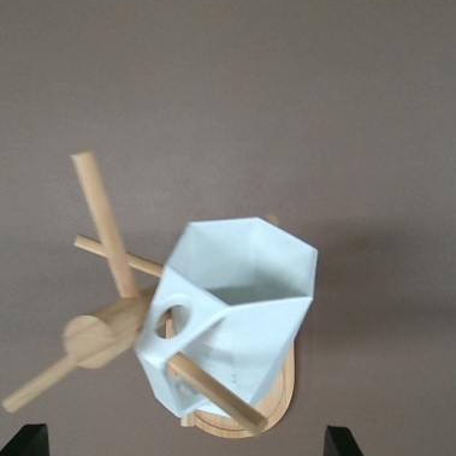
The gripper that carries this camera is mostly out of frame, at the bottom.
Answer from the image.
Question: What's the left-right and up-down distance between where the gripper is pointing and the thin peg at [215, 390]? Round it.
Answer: right by 1 centimeter and up by 1 centimeter

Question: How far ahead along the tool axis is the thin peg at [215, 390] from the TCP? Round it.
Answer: 5 centimeters

